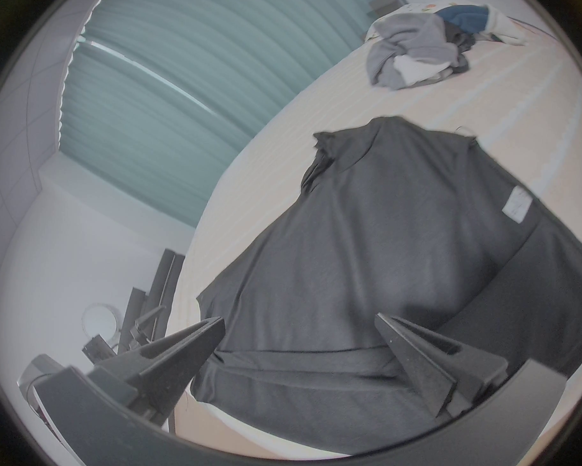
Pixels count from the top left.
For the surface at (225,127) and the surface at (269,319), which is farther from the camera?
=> the surface at (225,127)
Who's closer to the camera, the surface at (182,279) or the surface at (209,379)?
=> the surface at (209,379)
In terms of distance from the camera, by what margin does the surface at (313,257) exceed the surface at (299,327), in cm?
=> 3.4 cm
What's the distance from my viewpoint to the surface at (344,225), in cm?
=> 19.4 cm
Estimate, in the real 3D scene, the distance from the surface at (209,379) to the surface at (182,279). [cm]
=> 68.6 cm
